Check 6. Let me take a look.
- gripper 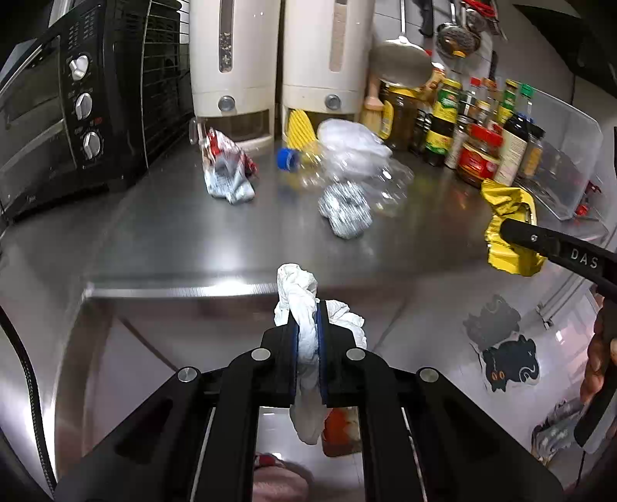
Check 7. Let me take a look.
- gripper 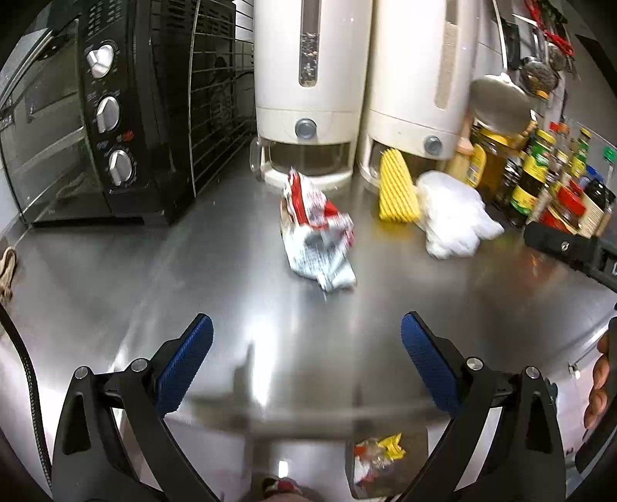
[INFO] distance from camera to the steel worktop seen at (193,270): 211 mm
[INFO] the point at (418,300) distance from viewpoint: 197 mm
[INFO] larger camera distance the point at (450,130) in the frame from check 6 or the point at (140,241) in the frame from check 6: The point at (450,130) in the frame from check 6
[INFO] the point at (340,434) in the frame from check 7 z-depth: 116 mm
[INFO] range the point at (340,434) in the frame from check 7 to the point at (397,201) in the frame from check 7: 249 mm
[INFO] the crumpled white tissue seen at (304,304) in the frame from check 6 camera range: 109 mm
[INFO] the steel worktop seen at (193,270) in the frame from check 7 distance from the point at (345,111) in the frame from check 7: 261 mm
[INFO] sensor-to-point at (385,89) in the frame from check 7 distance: 261 mm
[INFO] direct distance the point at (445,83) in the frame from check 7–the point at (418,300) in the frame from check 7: 269 mm
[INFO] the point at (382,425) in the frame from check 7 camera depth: 119 mm
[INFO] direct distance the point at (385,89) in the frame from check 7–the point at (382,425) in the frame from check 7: 368 mm
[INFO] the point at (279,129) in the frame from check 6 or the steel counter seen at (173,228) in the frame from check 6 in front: The steel counter seen at (173,228) in the frame from check 6
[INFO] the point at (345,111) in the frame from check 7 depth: 268 mm
